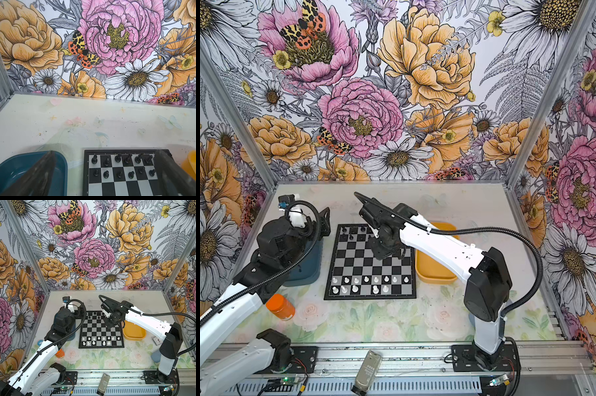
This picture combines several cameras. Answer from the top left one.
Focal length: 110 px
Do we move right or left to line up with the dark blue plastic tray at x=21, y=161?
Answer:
left
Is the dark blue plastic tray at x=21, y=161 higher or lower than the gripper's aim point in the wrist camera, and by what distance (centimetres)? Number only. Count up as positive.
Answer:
-18.8
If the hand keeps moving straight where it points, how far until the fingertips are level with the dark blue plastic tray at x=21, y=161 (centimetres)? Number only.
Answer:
12.5
